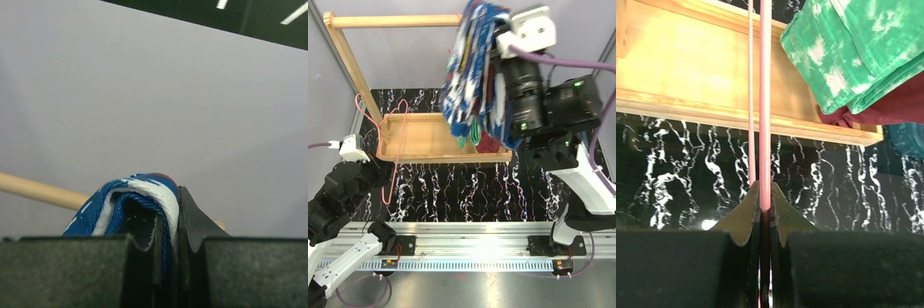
Please report the distance between the lens and the surface at x=180, y=218. Tell me briefly.
9.4 centimeters from the camera.

What's the z-distance of the surface at x=167, y=44 from the camera? Tell me briefly.
It's 62.2 centimeters away.

Find the distance between the surface at x=305, y=115 and the camera. Tell me briefly.
Depth: 60.2 centimeters.

Work out how far the surface at x=30, y=101 is from the camera's viewpoint. Tell me briefly.
Maybe 72.5 centimeters.

Where along the depth axis is the surface at x=228, y=53, counting from the camera? Tell me briefly.
It's 60.0 centimeters away.

